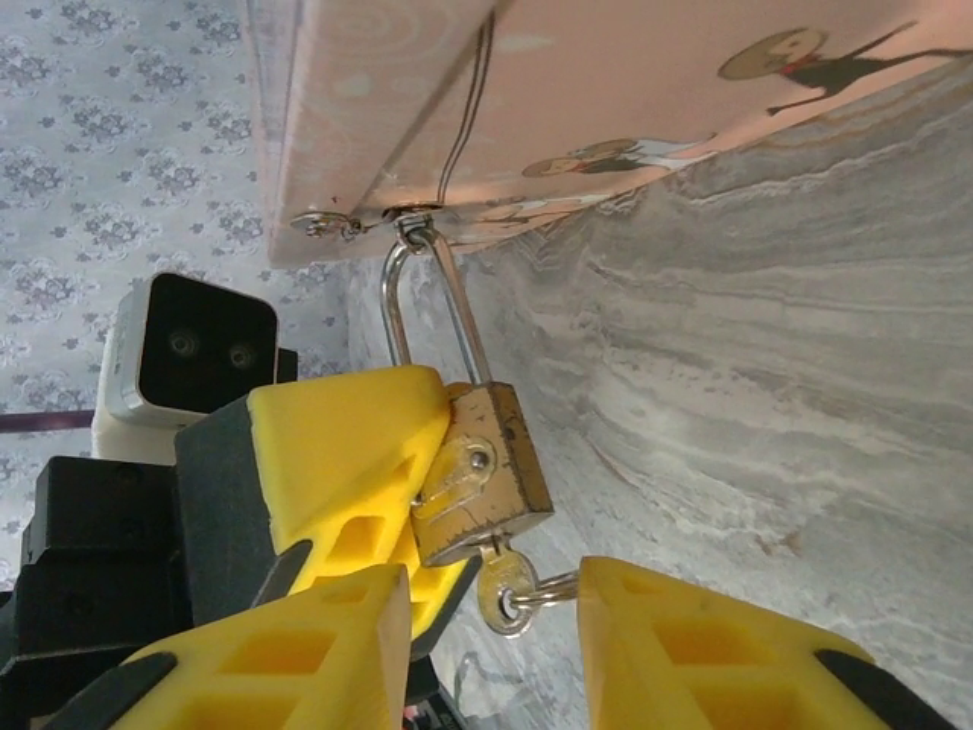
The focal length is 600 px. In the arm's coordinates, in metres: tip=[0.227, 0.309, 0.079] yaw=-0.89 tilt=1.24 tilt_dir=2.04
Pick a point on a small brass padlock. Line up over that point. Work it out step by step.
Small brass padlock: at (484, 472)
Spot straight below the gripper: (802, 519)
Error right in the image ≈ -0.015 m
Error up in the image ≈ 0.013 m
Image right, in the arm's axes = (cos(yaw), sin(yaw)) = (cos(-0.89), sin(-0.89)) = (0.629, -0.777)
Image up, in the arm's axes = (-sin(yaw), cos(yaw)) = (0.777, 0.629)
Move = error right * image right + error up * image up = -0.015 * (0.629, -0.777) + 0.013 * (0.777, 0.629) = (0.001, 0.020) m
New position = tip + move = (0.227, 0.309) + (0.001, 0.020) = (0.228, 0.329) m
Distance to move = sqrt(0.001^2 + 0.020^2) = 0.02002 m
Lined up already (within 0.02 m)? 0.02002 >= 0.02, so no
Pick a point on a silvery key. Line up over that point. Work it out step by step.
Silvery key: at (505, 586)
Spot straight below the gripper: (802, 519)
Error right in the image ≈ -0.008 m
Error up in the image ≈ -0.005 m
Image right, in the arm's axes = (cos(yaw), sin(yaw)) = (cos(-0.89), sin(-0.89)) = (0.629, -0.777)
Image up, in the arm's axes = (-sin(yaw), cos(yaw)) = (0.777, 0.629)
Move = error right * image right + error up * image up = -0.008 * (0.629, -0.777) + (-0.005) * (0.777, 0.629) = (-0.009, 0.003) m
New position = tip + move = (0.227, 0.309) + (-0.009, 0.003) = (0.218, 0.312) m
Distance to move = sqrt((-0.009)^2 + 0.003^2) = 0.009 m
Lined up already (within 0.02 m)? 0.009 < 0.02, so yes
